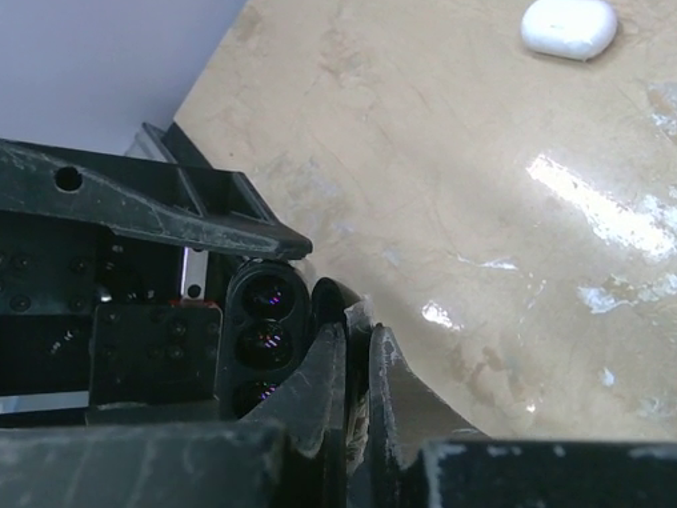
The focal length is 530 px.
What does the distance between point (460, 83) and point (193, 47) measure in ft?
1.32

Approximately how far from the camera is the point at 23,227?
186 millimetres

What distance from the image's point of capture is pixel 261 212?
0.18 metres

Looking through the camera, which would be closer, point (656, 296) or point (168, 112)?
point (656, 296)

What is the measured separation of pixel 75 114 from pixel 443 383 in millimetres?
555

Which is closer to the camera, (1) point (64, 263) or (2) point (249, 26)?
(1) point (64, 263)

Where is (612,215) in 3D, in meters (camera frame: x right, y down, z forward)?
(0.173, -0.024, 0.322)

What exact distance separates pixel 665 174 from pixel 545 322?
11.6 centimetres

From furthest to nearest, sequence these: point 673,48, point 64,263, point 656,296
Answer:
point 673,48, point 656,296, point 64,263

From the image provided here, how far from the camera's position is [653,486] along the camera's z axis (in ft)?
0.10

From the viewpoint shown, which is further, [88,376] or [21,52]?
[21,52]

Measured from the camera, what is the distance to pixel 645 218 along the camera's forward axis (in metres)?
0.31

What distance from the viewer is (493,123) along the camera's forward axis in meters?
0.39

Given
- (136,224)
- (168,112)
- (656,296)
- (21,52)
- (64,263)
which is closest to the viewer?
(136,224)

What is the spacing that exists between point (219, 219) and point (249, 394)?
0.06m

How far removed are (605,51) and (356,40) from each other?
0.24 metres

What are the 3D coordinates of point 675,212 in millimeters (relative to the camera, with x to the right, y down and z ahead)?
(200, -25, 301)

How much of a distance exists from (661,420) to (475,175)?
8.08 inches

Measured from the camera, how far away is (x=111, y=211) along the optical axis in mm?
164

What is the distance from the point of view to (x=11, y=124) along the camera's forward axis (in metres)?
0.63

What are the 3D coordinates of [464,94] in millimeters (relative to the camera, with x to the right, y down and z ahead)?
(100, -127, 416)

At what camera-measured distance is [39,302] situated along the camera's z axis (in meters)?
0.19

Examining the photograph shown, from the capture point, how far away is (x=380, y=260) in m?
0.43
